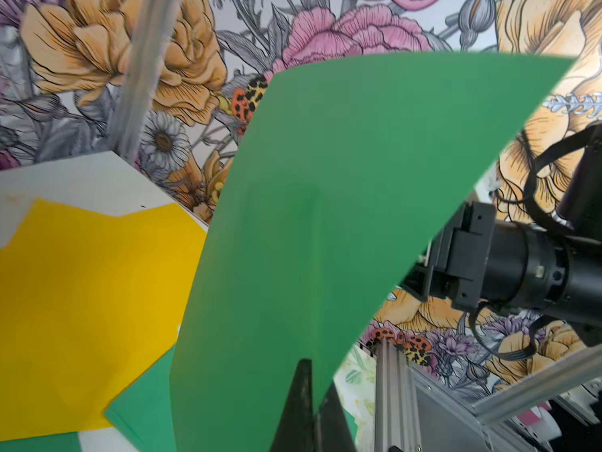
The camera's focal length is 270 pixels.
need distance point (378, 377) to point (202, 191)
I need it in mm. Leave out the unit. 538
From where this photo was taken, how far away is point (202, 191) (mm)? Leave out the unit. 628
Compared with point (41, 305), is point (241, 29) closer to the camera? no
Which has the lower depth value, point (378, 377) or point (519, 243)? point (519, 243)
Estimate how far point (519, 243) lies from point (41, 305) in the physical scene. I need it in mm. Leave out the unit. 491
How far is point (185, 91) from where the picture was taken (mm)? Leave out the unit. 547
Checking: how far is point (132, 371) from my camera right now (mm)? Leave out the unit. 342
